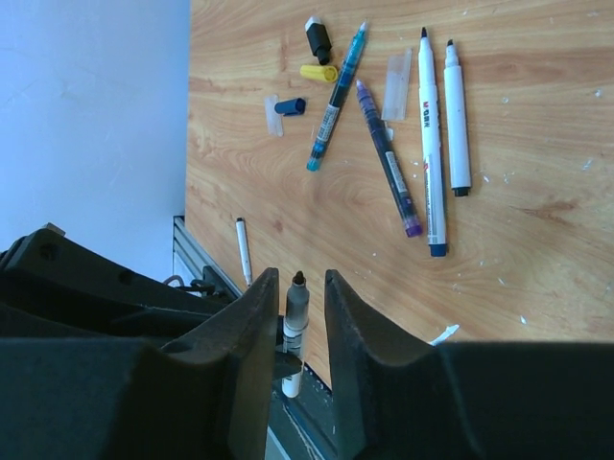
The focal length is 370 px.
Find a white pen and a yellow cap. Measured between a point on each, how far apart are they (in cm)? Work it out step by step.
White pen: at (429, 110), depth ~ 21.5 cm
Yellow cap: at (327, 74), depth ~ 29.4 cm
Offset across the image ~ 7.6 cm
Depth offset = 29.4 - 21.5 = 7.9 cm
Total distance = sqrt(offset across the image**2 + depth offset**2) = sqrt(7.6**2 + 7.9**2) = 11.0 cm
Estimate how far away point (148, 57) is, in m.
0.630
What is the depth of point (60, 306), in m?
0.159
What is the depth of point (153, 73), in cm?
64.1
